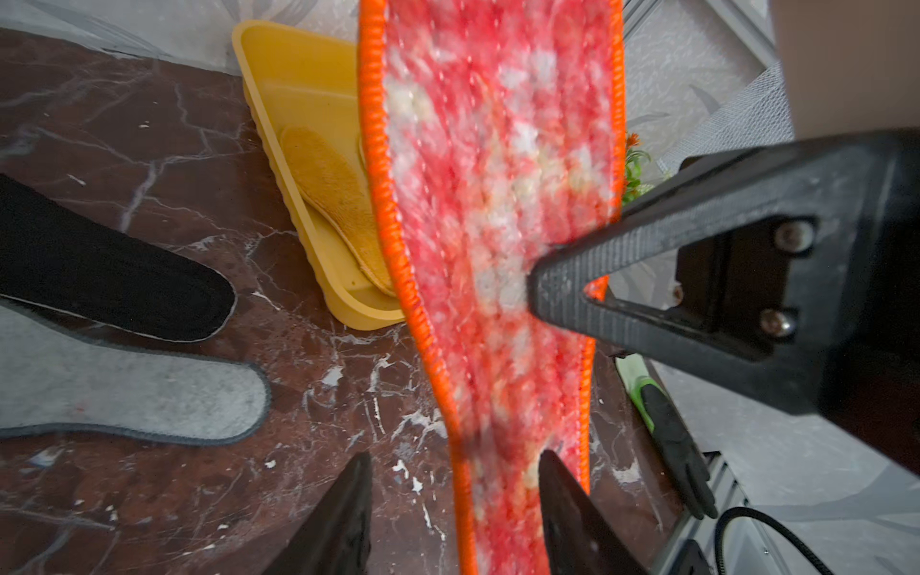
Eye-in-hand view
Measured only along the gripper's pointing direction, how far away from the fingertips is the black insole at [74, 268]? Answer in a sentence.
Along where the gripper points, the separation between its tips and the black insole at [74, 268] is 15.3cm.
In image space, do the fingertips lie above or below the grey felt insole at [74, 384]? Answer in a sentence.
The fingertips appear below the grey felt insole at [74, 384] in the 2D image.
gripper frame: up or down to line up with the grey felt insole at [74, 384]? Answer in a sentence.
To aim directly at the grey felt insole at [74, 384], the end effector must shift, in its own frame, down.
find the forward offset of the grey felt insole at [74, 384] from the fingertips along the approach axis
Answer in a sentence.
The remaining forward travel before the fingers are even with the grey felt insole at [74, 384] is 10.0cm.
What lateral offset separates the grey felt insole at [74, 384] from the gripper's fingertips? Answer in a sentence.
For the fingers to line up with the grey felt insole at [74, 384], the hand should shift 25.3cm left.
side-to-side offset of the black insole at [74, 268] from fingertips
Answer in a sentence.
The lateral offset of the black insole at [74, 268] from the gripper fingertips is 28.0cm left.
